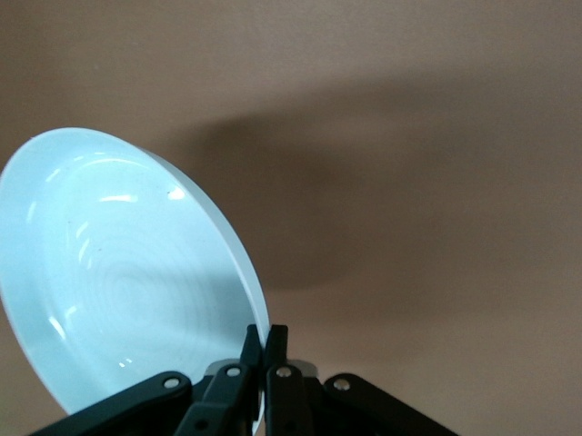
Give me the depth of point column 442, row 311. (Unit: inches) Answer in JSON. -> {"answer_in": 16}
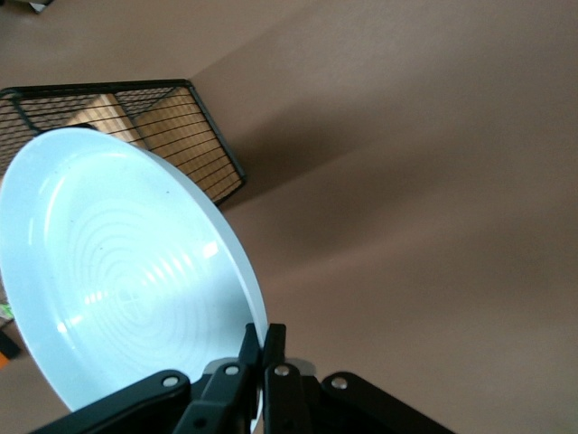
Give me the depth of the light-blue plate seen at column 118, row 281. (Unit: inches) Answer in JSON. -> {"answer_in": 8}
